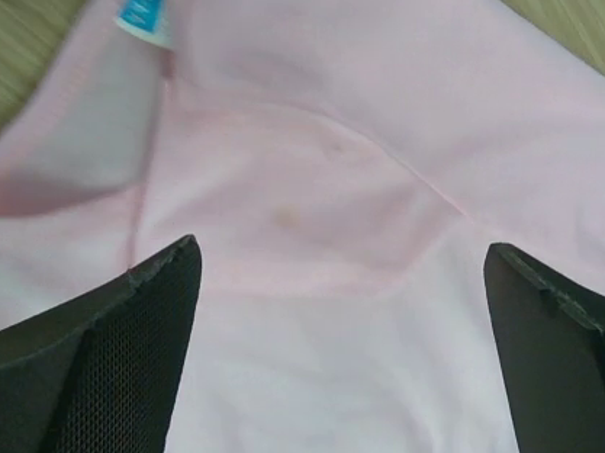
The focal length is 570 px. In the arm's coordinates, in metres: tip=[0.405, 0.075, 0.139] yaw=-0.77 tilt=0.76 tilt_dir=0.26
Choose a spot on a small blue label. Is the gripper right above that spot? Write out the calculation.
Small blue label: pixel (141, 12)
Where the gripper would land: (227, 162)
Offset right in the picture ≈ -0.032 m
Offset up in the picture ≈ 0.065 m
Picture right, in the arm's axes = (cos(yaw), sin(yaw)) = (cos(-0.77), sin(-0.77)) = (0.718, -0.696)
Picture up, in the arm's axes = (-sin(yaw), cos(yaw)) = (0.696, 0.718)
Move = offset right × picture right + offset up × picture up = -0.032 × (0.718, -0.696) + 0.065 × (0.696, 0.718) = (0.022, 0.069) m
Target = tip + move = (0.405, 0.075) + (0.022, 0.069) = (0.427, 0.144) m
Distance to move = √(0.022² + 0.069²) = 0.072 m
Lined up (within 0.02 m)? 0.072 ≥ 0.02, so no
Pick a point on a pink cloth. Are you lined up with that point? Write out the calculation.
Pink cloth: pixel (350, 122)
Where the gripper would land: (227, 162)
Offset right in the picture ≈ 0.061 m
Offset up in the picture ≈ 0.015 m
Picture right, in the arm's axes = (cos(yaw), sin(yaw)) = (cos(-0.77), sin(-0.77)) = (0.718, -0.696)
Picture up, in the arm's axes = (-sin(yaw), cos(yaw)) = (0.696, 0.718)
Move = offset right × picture right + offset up × picture up = 0.061 × (0.718, -0.696) + 0.015 × (0.696, 0.718) = (0.054, -0.032) m
Target = tip + move = (0.405, 0.075) + (0.054, -0.032) = (0.459, 0.043) m
Distance to move = √(0.054² + (-0.032)²) = 0.063 m
Lined up (within 0.02 m)? 0.063 ≥ 0.02, so no
